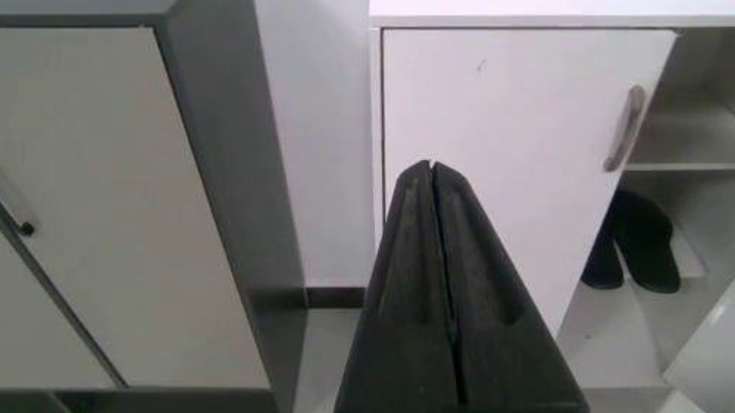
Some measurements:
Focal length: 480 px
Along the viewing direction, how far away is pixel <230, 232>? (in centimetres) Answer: about 57 cm
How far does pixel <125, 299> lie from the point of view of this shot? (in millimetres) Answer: about 646 mm
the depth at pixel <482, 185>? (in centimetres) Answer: about 50 cm
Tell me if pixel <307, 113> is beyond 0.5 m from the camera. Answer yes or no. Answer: yes
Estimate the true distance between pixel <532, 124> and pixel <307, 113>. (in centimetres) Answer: about 40 cm
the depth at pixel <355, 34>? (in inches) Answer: about 27 in
